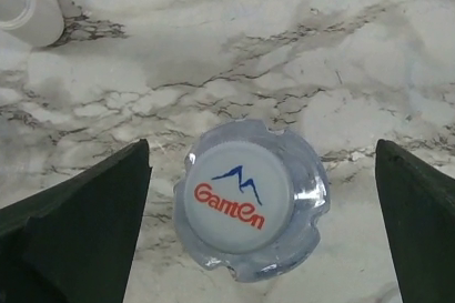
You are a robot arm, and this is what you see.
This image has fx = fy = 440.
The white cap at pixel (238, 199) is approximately 31 mm in width.
